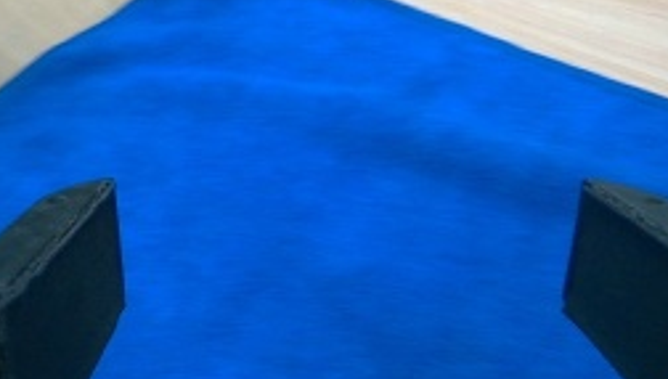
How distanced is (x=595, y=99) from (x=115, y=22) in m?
0.209

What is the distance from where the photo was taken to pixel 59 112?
0.230 m

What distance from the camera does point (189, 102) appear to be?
22.7 centimetres

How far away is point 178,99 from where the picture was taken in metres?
0.228

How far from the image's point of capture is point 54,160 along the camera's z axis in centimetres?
21.4

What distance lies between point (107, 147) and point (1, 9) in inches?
5.28

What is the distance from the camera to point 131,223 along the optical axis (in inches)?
7.56

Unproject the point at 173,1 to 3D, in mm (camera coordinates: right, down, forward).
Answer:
(-77, -90, 268)

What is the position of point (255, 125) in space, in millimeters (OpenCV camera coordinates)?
(-30, -24, 215)

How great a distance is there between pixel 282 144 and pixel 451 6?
10.6cm

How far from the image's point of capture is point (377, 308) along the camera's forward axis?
167mm

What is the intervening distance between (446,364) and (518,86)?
0.113 m

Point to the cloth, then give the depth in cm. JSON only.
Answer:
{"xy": [332, 120], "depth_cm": 21.4}

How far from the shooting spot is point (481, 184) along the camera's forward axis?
0.629 ft

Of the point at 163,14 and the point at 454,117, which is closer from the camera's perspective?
the point at 454,117

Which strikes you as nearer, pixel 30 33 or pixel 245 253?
pixel 245 253

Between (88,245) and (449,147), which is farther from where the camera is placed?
(449,147)

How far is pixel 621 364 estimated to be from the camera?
0.091m
